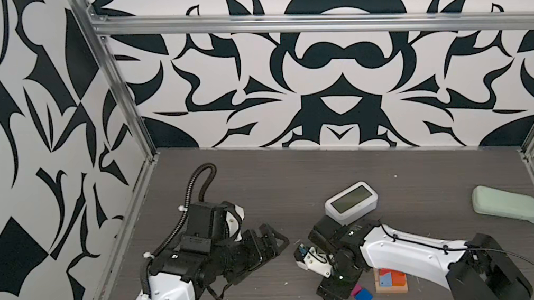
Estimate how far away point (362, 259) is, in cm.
68.6
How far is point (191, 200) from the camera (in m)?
0.65
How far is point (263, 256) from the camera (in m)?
0.72
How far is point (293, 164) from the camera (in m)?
1.28
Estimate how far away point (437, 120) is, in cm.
121.2
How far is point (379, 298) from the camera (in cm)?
93.1
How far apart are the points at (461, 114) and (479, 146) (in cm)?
15.4
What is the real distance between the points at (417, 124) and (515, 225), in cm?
40.1
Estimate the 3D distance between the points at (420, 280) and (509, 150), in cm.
58.4
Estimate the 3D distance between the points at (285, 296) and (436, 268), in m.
0.48
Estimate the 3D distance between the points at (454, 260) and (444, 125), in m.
0.75
